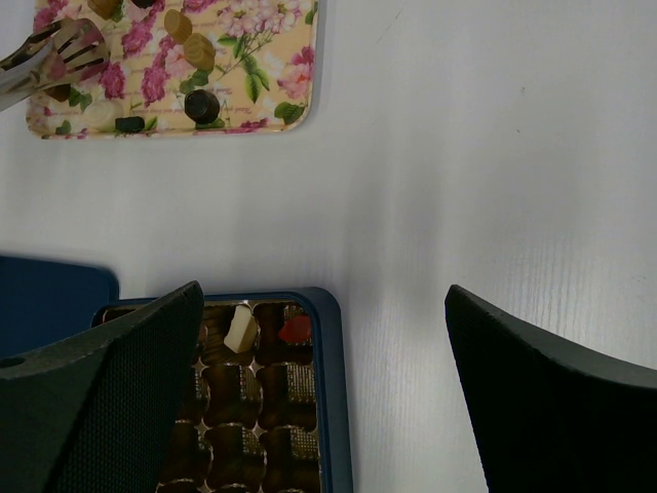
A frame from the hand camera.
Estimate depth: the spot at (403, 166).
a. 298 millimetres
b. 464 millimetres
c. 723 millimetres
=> a
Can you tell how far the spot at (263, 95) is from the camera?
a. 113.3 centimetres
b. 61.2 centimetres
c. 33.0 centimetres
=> c
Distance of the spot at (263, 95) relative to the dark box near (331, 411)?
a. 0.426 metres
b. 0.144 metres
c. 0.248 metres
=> c
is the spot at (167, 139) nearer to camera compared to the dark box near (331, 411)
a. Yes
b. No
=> b
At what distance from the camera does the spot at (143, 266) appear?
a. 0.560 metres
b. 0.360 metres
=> b
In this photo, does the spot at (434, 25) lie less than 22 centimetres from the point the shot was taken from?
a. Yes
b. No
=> b
